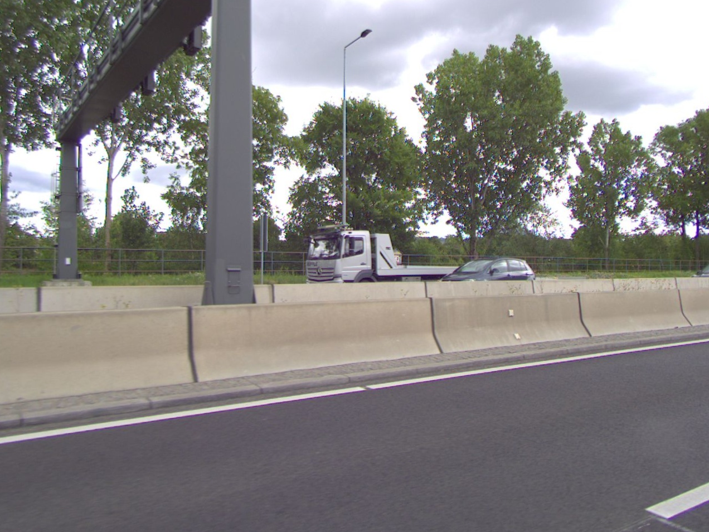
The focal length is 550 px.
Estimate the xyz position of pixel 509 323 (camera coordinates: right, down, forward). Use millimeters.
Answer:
(2384, 846, 8764)

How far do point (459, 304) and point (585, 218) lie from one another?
5487cm

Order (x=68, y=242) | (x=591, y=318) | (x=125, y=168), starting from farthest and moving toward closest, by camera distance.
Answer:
1. (x=125, y=168)
2. (x=68, y=242)
3. (x=591, y=318)

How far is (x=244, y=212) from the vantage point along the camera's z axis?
24.9 feet

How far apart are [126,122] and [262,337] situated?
77.5ft

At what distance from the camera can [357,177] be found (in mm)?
35635

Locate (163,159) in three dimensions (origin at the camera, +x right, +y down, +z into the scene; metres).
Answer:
(-10.72, -5.73, 29.91)

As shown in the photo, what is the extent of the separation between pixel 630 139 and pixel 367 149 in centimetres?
3495

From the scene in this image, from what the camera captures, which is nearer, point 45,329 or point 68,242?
point 45,329

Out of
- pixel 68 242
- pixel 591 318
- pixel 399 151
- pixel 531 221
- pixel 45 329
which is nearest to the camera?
pixel 45 329

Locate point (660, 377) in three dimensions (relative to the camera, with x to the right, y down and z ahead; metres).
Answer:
(3.59, 1.26, 6.82)

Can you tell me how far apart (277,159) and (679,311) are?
23.1 meters

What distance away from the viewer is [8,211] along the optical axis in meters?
26.2

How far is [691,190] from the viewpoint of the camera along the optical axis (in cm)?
6039

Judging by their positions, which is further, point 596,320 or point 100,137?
point 100,137

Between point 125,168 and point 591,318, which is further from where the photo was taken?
point 125,168

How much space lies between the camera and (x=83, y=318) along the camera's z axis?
5.14 m

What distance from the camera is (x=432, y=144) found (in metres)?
42.5

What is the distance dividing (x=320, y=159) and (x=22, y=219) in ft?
59.5

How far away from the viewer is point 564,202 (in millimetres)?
57615

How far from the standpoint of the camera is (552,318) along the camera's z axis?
372 inches

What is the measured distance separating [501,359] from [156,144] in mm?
26158

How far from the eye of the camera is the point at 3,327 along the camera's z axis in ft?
15.6
